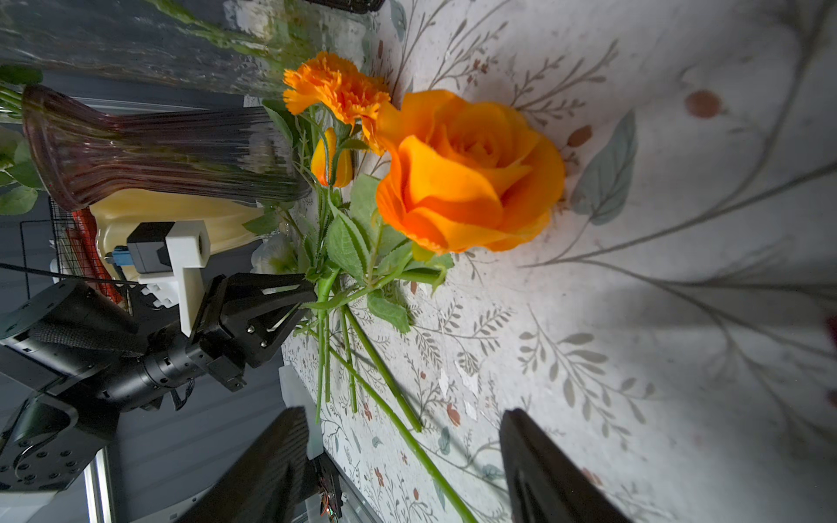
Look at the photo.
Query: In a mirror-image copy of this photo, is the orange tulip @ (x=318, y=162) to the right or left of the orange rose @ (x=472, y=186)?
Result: right
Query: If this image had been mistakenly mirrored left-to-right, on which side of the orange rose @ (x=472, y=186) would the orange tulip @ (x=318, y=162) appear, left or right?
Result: right
